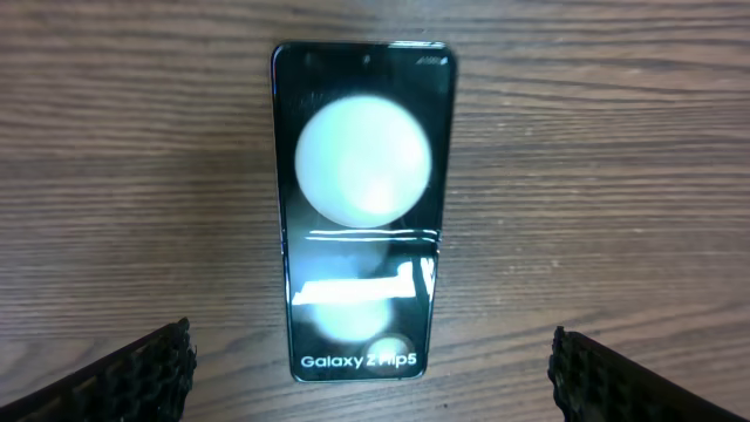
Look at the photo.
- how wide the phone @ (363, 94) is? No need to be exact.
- 70 mm
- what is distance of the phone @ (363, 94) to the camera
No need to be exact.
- 145 mm
